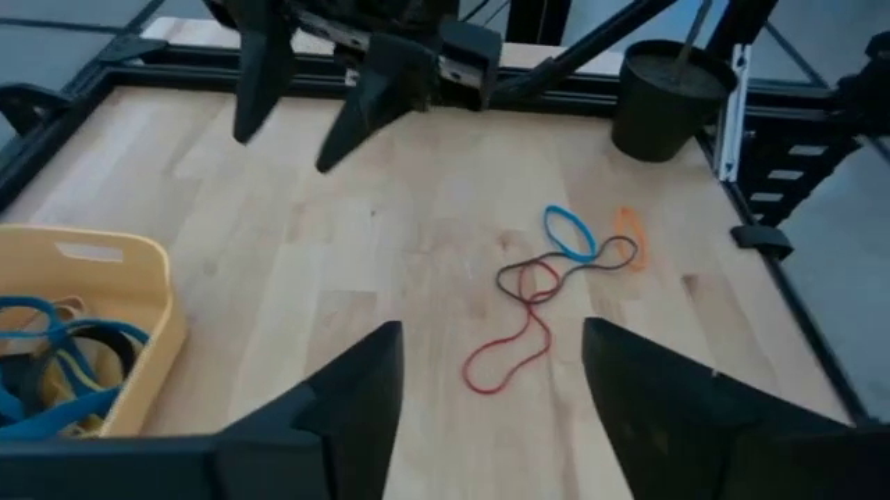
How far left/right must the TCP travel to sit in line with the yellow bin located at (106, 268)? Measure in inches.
Left by 10.2 inches.
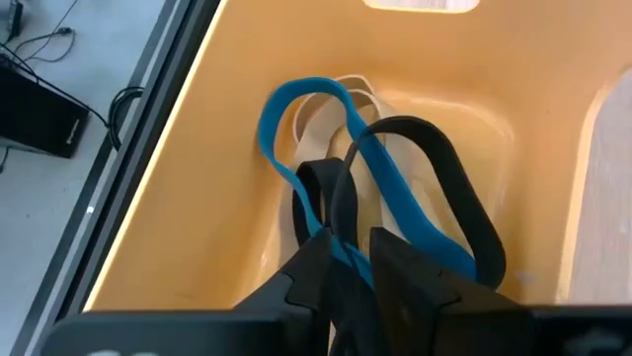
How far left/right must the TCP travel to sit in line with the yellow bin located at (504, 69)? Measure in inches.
Right by 2.8 inches.
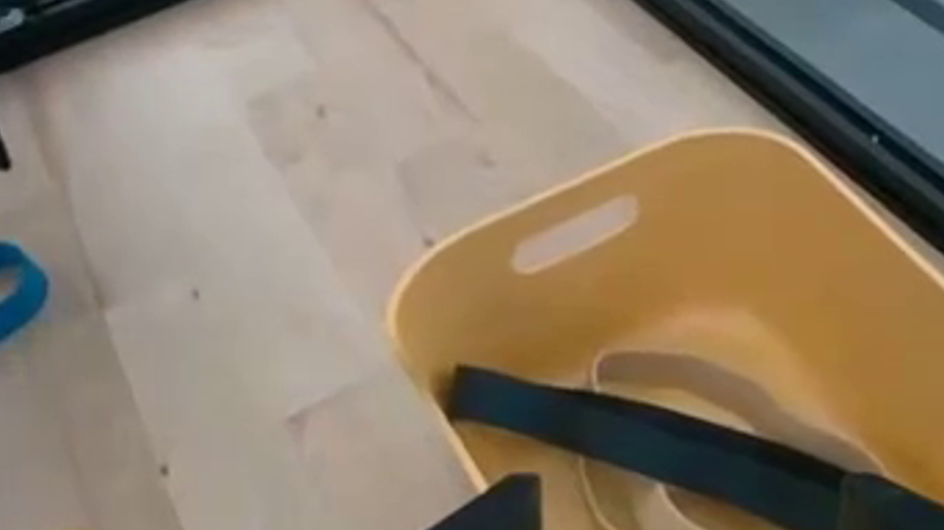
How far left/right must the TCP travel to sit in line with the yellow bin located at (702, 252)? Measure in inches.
Right by 1.0 inches.
